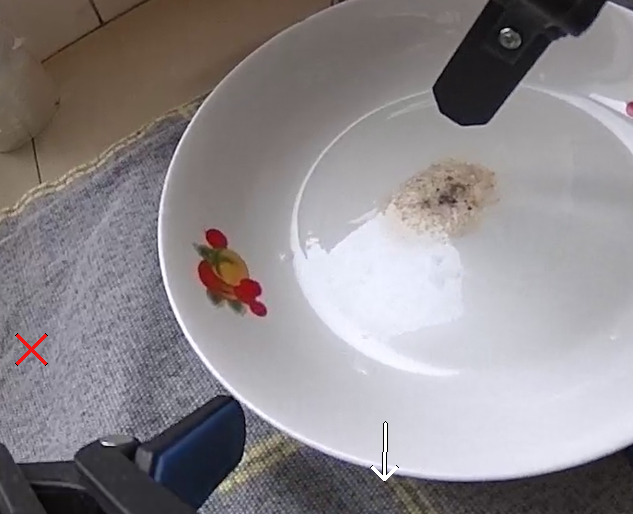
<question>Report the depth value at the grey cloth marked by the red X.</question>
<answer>0.205 metres</answer>
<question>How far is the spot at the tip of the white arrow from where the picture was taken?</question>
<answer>0.152 metres</answer>
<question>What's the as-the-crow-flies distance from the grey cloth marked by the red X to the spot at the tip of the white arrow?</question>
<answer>0.135 metres</answer>
